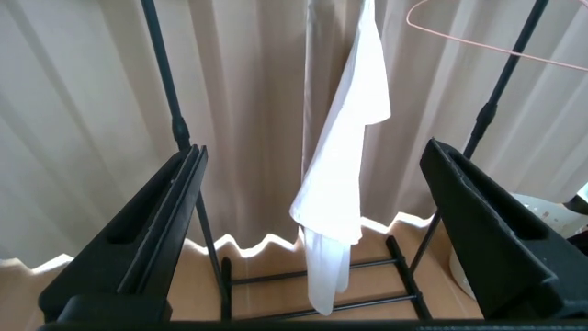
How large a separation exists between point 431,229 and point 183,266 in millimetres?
1032

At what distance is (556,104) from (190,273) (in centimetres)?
158.0

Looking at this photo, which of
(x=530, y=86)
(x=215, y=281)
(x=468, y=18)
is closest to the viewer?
(x=468, y=18)

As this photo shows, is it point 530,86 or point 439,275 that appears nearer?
point 530,86

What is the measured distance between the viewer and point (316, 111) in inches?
36.94

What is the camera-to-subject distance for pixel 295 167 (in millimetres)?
1105

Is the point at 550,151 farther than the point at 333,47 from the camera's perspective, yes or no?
Yes

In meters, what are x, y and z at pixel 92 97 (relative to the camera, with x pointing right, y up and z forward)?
(-0.542, 0.185, 0.813)

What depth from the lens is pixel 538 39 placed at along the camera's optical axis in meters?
0.899

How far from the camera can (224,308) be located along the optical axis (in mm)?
1151

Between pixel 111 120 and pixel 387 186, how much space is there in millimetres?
1034

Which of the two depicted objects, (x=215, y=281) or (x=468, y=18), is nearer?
(x=468, y=18)

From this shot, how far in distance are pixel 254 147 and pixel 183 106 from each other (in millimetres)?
268

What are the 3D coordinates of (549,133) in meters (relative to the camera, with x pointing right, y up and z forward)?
(1.038, 0.123, 1.186)

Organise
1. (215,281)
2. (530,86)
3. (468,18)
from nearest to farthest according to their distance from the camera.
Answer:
(468,18) < (530,86) < (215,281)

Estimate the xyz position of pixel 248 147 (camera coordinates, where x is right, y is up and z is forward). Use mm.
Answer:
(-142, 58, 1010)

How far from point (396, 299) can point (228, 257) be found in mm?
730

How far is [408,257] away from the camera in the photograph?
4.420 feet

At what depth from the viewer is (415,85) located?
94.7 centimetres

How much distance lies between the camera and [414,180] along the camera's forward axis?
4.394ft

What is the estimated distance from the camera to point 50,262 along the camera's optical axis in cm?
130.5

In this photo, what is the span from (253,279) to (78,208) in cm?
72.7

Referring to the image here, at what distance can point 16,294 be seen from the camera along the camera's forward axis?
1249 mm
